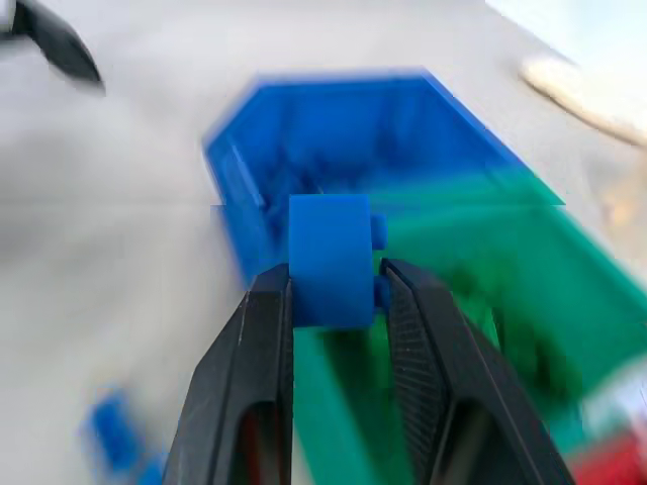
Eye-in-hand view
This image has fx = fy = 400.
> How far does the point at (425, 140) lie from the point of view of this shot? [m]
It's 0.310 m away.
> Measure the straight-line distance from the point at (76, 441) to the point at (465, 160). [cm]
I get 27.9 cm.
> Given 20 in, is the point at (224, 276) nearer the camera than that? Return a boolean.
true
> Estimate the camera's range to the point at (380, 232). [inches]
Roughly 3.9 in.
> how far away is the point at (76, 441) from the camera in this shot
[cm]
Maybe 18.8 cm.
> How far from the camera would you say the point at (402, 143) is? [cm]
Its depth is about 32.9 cm.
